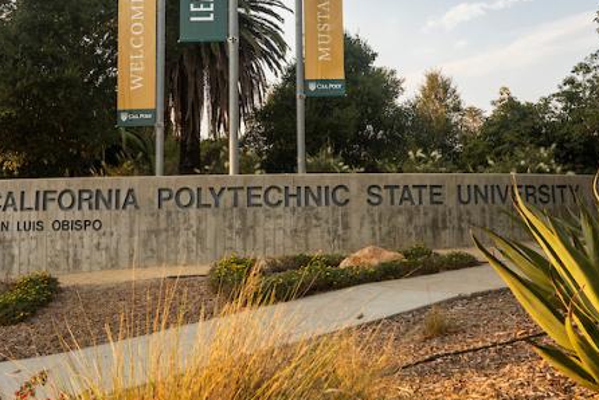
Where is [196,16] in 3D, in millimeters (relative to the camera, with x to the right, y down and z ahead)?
(-2300, -4107, 13422)

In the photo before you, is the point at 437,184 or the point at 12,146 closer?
the point at 437,184

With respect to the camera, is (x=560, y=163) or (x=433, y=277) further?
(x=560, y=163)

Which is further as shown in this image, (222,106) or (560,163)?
(222,106)

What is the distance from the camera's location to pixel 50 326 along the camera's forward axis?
323 inches

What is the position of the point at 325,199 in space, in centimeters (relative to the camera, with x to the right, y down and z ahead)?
(51, -6, 1257)

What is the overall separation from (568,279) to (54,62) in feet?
61.4

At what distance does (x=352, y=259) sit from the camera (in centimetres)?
1068

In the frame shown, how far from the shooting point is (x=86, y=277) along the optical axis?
11965mm

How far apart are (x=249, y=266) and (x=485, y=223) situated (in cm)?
566

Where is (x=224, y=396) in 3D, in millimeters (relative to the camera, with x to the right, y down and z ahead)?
(-304, 777, 2578)

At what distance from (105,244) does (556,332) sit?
33.1 feet

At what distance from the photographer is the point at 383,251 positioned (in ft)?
35.7

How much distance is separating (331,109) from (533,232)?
2508 centimetres

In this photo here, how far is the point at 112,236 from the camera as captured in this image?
1225 centimetres

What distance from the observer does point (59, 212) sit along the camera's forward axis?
1229cm

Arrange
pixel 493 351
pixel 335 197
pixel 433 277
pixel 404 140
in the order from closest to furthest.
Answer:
pixel 493 351 < pixel 433 277 < pixel 335 197 < pixel 404 140

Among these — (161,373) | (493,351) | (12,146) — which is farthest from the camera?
(12,146)

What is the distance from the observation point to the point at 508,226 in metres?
13.2

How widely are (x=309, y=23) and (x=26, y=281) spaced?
8112 millimetres

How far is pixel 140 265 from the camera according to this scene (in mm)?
12251

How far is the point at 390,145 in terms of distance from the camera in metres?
31.2

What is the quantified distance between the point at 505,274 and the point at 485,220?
9.90 m
